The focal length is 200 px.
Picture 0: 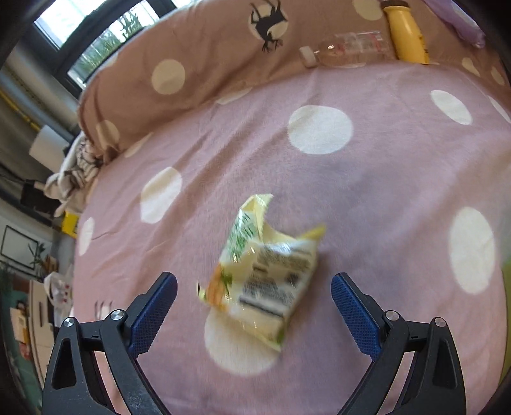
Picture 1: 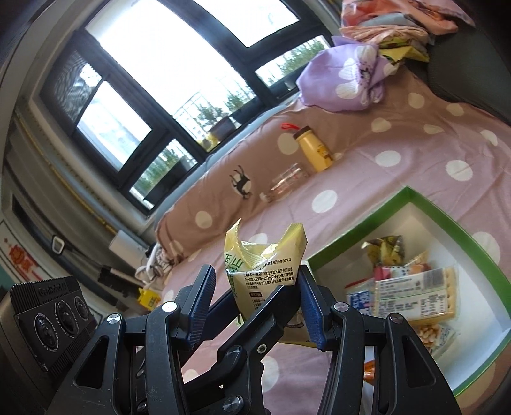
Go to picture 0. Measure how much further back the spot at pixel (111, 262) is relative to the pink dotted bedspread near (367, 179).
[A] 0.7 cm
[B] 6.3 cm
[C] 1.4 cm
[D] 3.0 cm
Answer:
B
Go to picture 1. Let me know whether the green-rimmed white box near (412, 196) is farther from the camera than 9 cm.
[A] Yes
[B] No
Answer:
A
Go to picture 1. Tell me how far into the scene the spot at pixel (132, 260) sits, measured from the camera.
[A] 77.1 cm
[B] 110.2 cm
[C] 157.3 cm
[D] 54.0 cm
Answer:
B
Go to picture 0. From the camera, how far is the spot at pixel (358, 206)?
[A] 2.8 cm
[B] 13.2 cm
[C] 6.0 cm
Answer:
B
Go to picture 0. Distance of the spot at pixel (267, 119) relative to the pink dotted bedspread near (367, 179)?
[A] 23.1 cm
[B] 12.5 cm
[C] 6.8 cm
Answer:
B
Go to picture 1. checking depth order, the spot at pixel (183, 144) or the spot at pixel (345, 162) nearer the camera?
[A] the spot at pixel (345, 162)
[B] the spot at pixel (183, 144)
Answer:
A
